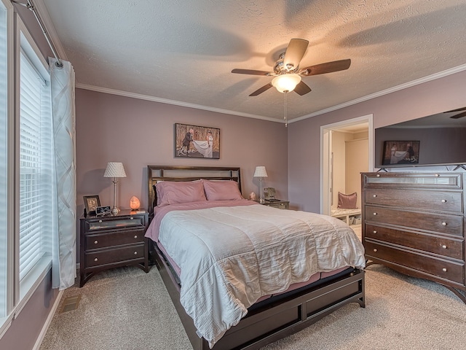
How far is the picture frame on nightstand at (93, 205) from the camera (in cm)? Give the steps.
Edges: (92, 195), (92, 215)
Actual span ≈ 28.3 cm
Apparent span = 215 − 195 = 20 px
Focal length ≈ 210 px
Depth = focal length × actual span ÷ apparent span = 210 × 28.3 ÷ 20 = 297.1 cm
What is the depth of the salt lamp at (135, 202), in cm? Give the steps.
Edges: (134, 195), (134, 210)
Actual span ≈ 21.9 cm
Apparent span = 210 − 195 = 15 px
Depth = focal length × actual span ÷ apparent span = 210 × 21.9 ÷ 15 = 306.6 cm
